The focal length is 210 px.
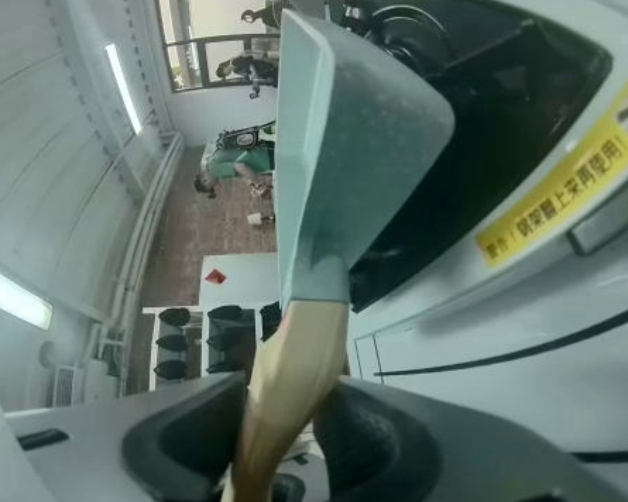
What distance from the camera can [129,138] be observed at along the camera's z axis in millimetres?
2174

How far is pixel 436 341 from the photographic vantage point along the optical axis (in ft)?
0.622

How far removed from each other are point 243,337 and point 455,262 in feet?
5.642

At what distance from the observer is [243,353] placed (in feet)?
4.814

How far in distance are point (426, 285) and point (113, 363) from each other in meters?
2.554

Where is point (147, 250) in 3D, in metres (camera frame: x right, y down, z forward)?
(-2.080, -0.048, 2.200)

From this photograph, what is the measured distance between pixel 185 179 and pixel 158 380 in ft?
10.542

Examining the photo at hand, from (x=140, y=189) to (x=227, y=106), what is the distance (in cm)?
216.2

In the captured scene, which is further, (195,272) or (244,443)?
(195,272)

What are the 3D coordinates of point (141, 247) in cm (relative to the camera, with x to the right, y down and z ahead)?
(-206.2, -8.3, 208.3)

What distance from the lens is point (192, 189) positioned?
308.5cm

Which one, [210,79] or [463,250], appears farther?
[210,79]

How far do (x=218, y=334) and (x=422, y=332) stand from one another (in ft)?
4.963

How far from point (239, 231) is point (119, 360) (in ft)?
6.910

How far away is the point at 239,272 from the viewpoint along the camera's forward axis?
1776 millimetres

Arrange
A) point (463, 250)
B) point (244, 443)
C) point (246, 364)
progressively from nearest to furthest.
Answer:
point (244, 443), point (463, 250), point (246, 364)

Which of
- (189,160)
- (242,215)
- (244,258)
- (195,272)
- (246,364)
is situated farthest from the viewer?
(189,160)

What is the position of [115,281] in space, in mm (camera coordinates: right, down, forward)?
(-2332, 316, 1855)

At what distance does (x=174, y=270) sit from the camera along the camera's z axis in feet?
7.455

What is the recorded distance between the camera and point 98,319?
1.341 metres

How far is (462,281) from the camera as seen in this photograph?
0.085 m

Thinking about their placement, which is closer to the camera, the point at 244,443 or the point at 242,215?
the point at 244,443

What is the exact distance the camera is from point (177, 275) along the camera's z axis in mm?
2238
